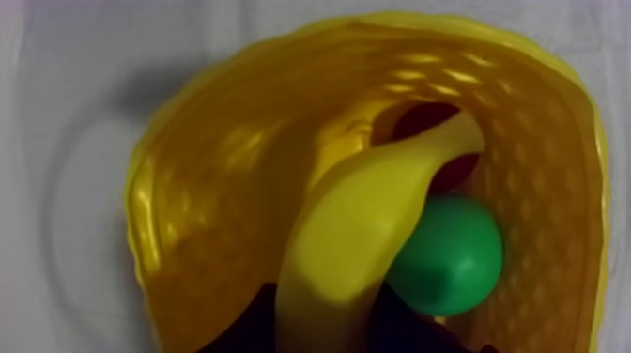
What's the z-distance of pixel (29, 174) from the camera?
[A] 39.1 centimeters
[B] 26.3 centimeters
Answer:
B
please estimate depth for pixel (124, 304)
[A] 16.9 centimeters
[B] 26.4 centimeters
[C] 6.9 centimeters
[D] 10.8 centimeters
Answer:
B
Find the distance between pixel (46, 239) and the camera.
[A] 18.5 centimeters
[B] 26.8 centimeters
Answer:
B
Could you estimate how far pixel (48, 204) is from the camera?
[A] 18.7 centimeters
[B] 26.3 centimeters
[C] 52.1 centimeters
[D] 37.0 centimeters
Answer:
B
